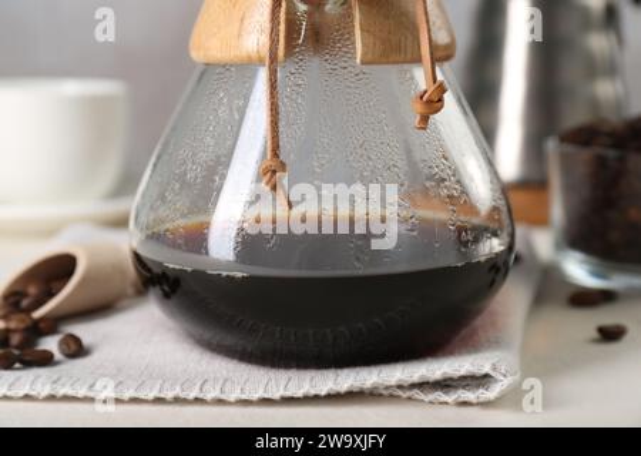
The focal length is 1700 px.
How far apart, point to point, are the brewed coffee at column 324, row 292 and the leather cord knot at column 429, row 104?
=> Around 7.1 cm.
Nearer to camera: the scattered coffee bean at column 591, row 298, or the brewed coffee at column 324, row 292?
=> The brewed coffee.
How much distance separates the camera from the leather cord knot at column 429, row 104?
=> Around 56.0 cm.
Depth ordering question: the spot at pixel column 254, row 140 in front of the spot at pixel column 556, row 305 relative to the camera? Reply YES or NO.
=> YES.
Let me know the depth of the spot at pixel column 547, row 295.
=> Around 71.2 cm.
